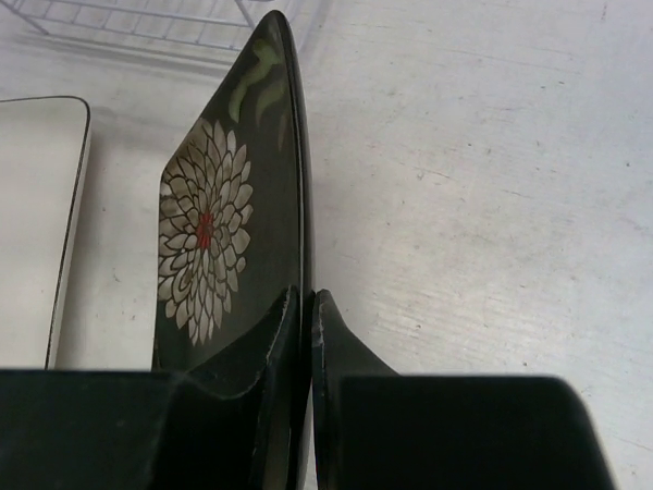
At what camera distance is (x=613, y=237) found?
25.2 centimetres

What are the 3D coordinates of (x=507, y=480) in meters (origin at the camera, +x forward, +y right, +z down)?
(0.030, 0.013, 0.017)

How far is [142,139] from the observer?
33.5 centimetres

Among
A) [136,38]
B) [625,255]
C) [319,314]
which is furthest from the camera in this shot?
[136,38]

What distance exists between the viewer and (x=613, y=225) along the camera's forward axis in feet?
0.834

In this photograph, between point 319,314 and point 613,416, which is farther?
point 613,416

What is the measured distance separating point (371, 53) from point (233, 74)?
147 millimetres

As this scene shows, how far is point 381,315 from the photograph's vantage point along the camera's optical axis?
0.265 meters

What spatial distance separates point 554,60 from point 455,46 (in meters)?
0.067

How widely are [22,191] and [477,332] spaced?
1.115 feet

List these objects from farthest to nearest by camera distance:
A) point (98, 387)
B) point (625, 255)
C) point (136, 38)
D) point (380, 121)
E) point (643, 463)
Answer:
1. point (136, 38)
2. point (380, 121)
3. point (625, 255)
4. point (643, 463)
5. point (98, 387)

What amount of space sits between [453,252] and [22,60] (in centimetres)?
41.1

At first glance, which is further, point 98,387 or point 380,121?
point 380,121

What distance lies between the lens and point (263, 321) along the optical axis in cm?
10.9

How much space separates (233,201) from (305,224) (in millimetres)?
102

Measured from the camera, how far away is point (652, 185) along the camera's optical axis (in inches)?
10.09

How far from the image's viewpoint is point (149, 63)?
35.5 cm

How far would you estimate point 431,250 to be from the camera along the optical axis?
0.271 meters

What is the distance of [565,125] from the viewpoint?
0.276 meters

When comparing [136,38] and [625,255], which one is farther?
[136,38]

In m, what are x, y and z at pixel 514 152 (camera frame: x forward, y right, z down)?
(0.278, 0.122, -0.060)

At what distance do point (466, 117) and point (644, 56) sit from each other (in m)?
0.120

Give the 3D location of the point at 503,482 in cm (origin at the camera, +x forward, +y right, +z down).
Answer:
(3.0, 1.3, 1.7)
